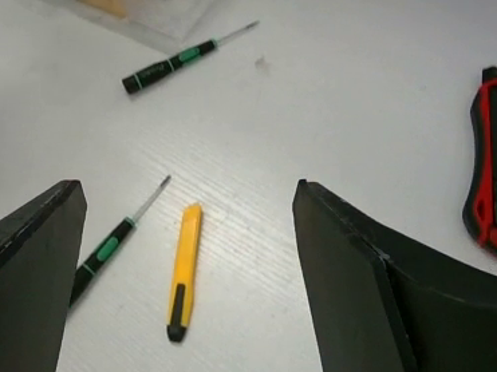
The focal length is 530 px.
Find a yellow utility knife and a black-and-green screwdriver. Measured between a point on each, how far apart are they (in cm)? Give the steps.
Yellow utility knife: pixel (184, 270), depth: about 38.2 cm
Black-and-green screwdriver: pixel (113, 248), depth: about 40.4 cm
Gap in the image plane: about 5.6 cm
Depth gap = 40.4 - 38.2 = 2.2 cm
Straight-line distance = sqrt(gap in the image plane^2 + depth gap^2) = sqrt(5.6^2 + 2.2^2) = 6.0 cm
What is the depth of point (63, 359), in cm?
37.1
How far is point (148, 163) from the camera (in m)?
0.451
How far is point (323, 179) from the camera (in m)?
0.409
